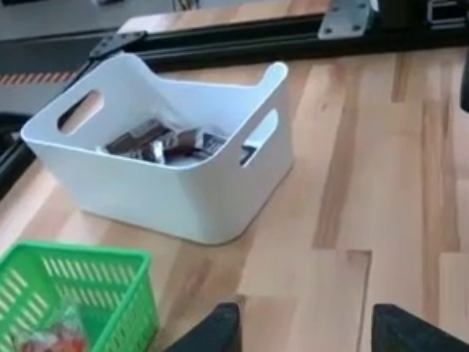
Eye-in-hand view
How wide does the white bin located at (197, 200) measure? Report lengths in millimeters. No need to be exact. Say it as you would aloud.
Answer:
Two hundred eight millimetres
